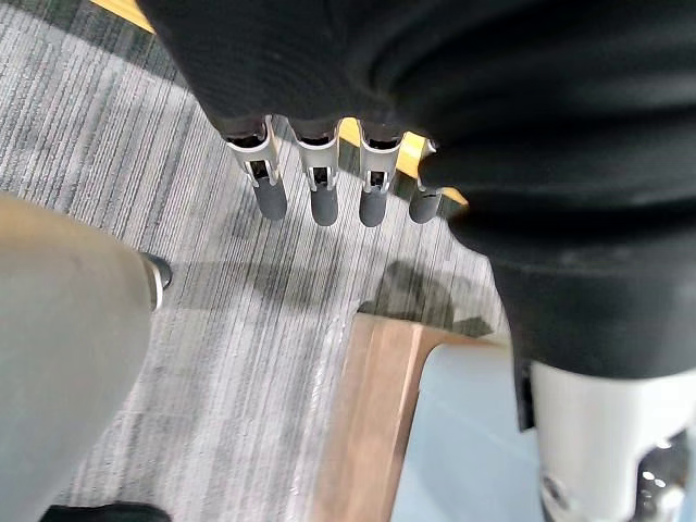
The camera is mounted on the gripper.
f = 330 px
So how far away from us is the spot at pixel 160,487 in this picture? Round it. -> 46 centimeters
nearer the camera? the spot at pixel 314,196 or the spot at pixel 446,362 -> the spot at pixel 314,196
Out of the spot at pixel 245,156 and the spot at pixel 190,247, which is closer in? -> the spot at pixel 245,156
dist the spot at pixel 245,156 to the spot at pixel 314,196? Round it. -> 5 centimeters
